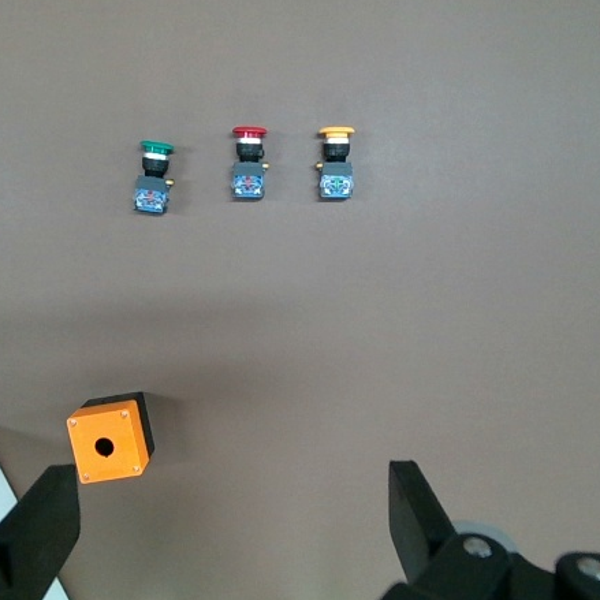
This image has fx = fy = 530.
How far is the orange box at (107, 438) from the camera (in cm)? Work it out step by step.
Physical size ≈ 9.0 cm
Endpoints: (72, 446), (151, 430)
Size in the image = sqrt((151 - 72)^2 + (446 - 430)^2) = 81 px
Distance = focal length * physical size / size in the image = 530 * 9.0 / 81 = 58.9 cm
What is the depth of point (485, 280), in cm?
61.9
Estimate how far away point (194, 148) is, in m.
0.61
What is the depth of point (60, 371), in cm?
64.5
